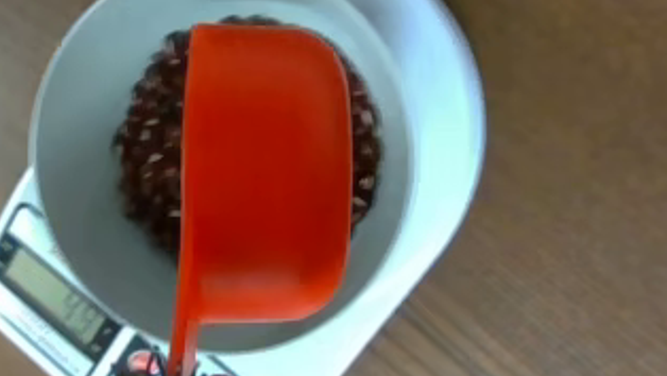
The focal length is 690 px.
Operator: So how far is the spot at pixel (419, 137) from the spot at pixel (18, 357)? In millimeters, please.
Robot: My estimate is 217 mm.
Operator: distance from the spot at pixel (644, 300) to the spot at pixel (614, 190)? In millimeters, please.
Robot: It comes to 41 mm.
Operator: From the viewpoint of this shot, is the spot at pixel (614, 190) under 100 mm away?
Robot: no
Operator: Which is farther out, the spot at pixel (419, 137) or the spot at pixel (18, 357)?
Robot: The spot at pixel (18, 357), I'd say.
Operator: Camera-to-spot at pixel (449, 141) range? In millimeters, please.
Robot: 243 mm.
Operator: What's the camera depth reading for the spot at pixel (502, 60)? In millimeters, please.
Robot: It's about 276 mm away.
